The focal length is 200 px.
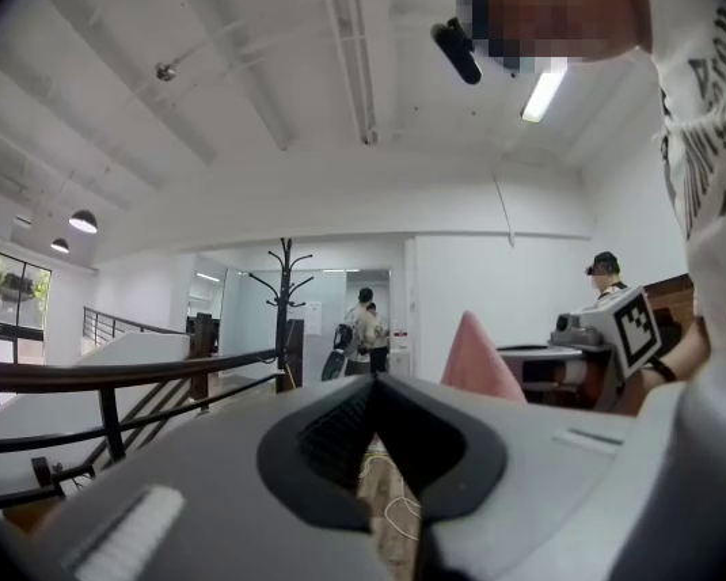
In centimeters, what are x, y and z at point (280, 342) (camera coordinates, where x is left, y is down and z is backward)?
(46.6, 29.8, -109.9)

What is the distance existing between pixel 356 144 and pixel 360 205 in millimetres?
997

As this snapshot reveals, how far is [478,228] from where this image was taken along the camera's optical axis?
1.877 meters

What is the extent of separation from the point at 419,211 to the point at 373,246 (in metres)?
2.071

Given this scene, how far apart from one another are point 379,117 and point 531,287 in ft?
8.161

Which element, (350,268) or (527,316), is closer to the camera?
(527,316)

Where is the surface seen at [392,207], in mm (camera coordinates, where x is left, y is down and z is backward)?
(-316, -887, -2046)

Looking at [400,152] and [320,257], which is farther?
[320,257]

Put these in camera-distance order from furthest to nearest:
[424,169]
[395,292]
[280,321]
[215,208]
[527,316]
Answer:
[395,292], [215,208], [424,169], [527,316], [280,321]

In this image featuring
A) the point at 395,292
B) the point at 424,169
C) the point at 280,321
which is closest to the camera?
the point at 280,321

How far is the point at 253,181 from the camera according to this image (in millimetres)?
2409

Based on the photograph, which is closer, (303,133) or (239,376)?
(303,133)

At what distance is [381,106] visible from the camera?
66.12 inches

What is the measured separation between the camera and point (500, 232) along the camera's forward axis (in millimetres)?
1852

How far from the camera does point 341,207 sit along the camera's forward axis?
2.130 m

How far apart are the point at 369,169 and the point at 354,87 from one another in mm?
915

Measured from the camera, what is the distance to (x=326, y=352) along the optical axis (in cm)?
379.2

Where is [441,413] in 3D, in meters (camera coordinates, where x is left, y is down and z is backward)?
(-0.029, 0.046, -0.067)

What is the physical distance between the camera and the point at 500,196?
191.3 cm

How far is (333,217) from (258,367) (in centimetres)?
340.7

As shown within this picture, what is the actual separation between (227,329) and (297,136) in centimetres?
383.1

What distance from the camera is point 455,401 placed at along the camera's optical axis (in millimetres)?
74

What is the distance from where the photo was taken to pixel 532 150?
1.835m
